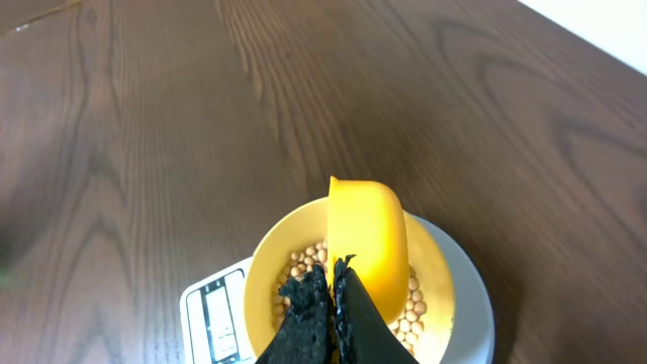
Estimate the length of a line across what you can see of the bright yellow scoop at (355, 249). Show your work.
Physical size ~ 3.0 cm
Endpoints: (328, 249), (407, 251)
Size in pixels = sqrt((407 - 328)**2 + (251 - 249)**2) = 79 px
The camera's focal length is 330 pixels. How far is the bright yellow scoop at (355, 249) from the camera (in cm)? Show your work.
Distance from the camera = focal length * physical size / size in pixels = 330 * 3.0 / 79 = 12.5 cm
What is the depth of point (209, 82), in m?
0.449
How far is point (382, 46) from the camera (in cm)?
41.8
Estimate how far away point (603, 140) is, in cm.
29.0
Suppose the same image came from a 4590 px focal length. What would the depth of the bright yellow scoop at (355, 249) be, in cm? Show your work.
Distance from the camera = focal length * physical size / size in pixels = 4590 * 3.0 / 79 = 174.3 cm
